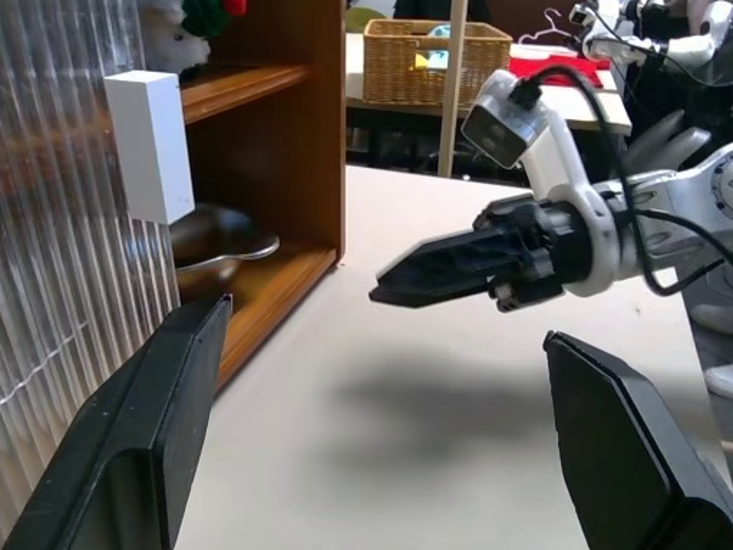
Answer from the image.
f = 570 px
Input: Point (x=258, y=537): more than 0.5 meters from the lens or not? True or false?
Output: false
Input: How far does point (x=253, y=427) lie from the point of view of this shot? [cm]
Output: 31.2 centimeters
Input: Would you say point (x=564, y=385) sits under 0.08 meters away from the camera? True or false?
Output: false
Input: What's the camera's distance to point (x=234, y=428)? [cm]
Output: 31.0 centimeters
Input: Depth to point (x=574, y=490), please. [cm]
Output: 9.5 centimeters
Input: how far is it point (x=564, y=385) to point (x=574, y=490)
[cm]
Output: 1.8 centimeters
